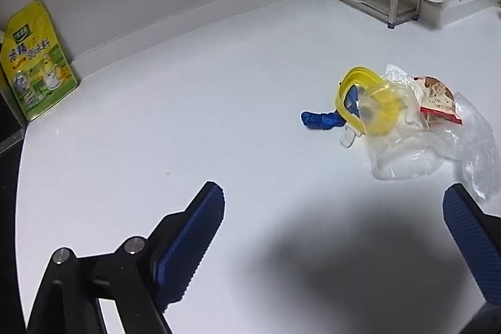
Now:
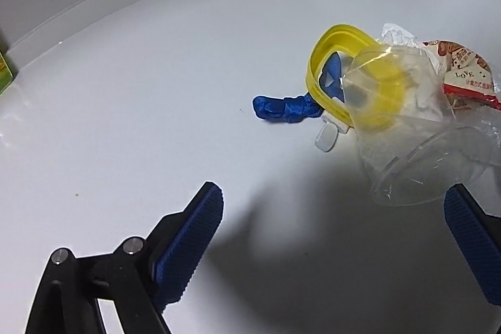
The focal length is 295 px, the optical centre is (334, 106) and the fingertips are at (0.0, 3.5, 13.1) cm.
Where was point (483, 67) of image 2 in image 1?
[447, 96]
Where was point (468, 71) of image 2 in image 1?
[438, 99]
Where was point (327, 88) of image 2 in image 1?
[348, 108]
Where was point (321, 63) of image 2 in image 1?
[345, 91]
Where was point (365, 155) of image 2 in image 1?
[372, 150]
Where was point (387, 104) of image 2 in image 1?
[386, 119]
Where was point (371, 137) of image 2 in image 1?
[376, 139]
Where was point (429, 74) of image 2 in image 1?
[414, 100]
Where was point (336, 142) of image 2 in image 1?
[353, 142]
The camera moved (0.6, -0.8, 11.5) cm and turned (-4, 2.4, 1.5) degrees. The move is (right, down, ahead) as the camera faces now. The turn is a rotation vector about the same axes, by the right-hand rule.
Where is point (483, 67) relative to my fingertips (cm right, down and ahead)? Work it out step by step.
In image 1: (447, 96)
Lens distortion: too large to triangulate
Depth ≈ 17.4 cm
Right of the camera ≈ 9.7 cm
Down from the camera ≈ -2.5 cm
From the fingertips = (right, down, depth) − fingertips = (9.7, -2.5, 17.4) − (0.0, 3.5, 13.1) = (9.7, -6.0, 4.3) cm
Is that point where the fingertips would close? no
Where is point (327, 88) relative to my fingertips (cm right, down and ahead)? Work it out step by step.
In image 1: (348, 108)
Lens distortion: small
Corrected for the turn = (348, 108) rotated by (4, -2.4, -1.5) degrees = (335, 87)
Parallax in x = 335 − 327 = 8 px, too small to triangulate
Depth ≈ 20.4 cm
Right of the camera = (x − centre x) × depth / focal length = (327 − 334) × 20.4 / 295 = -0.5 cm
Down from the camera = (y − centre y) × depth / focal length = (88 − 106) × 20.4 / 295 = -1.2 cm
From the fingertips = (right, down, depth) − fingertips = (-0.5, -1.2, 20.4) − (0.0, 3.5, 13.1) = (-0.5, -4.7, 7.3) cm
Is that point where the fingertips would close? no
